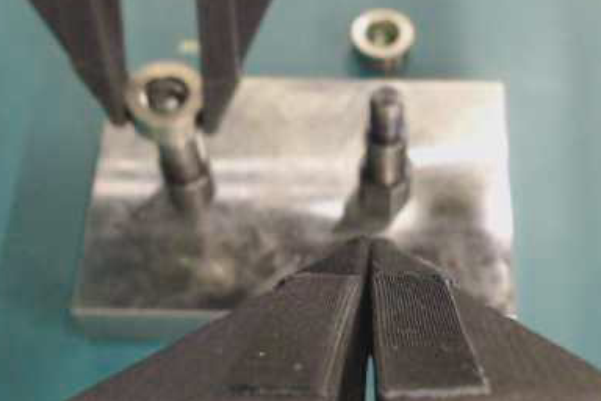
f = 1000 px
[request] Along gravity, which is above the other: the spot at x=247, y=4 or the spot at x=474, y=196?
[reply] The spot at x=247, y=4
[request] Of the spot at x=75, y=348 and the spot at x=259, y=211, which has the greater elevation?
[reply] The spot at x=259, y=211
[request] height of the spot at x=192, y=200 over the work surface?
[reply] 2.8 cm
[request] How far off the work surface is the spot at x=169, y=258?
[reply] 2.2 cm
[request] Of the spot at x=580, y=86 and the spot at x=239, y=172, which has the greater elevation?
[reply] The spot at x=239, y=172
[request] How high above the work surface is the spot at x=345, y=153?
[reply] 2.2 cm
